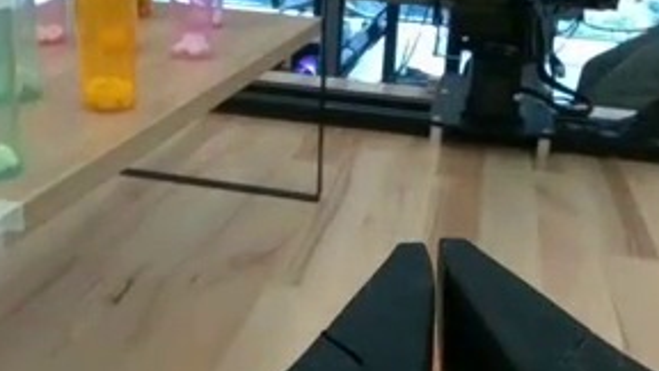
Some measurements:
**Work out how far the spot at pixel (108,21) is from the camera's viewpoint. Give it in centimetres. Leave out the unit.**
29.6

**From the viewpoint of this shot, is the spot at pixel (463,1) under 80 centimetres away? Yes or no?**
Yes.

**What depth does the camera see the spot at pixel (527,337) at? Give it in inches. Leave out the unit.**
2.9

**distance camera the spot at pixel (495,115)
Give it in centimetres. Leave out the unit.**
73.3

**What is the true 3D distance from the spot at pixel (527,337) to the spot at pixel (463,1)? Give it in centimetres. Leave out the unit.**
50.2

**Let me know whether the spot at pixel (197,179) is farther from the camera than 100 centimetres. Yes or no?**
No.

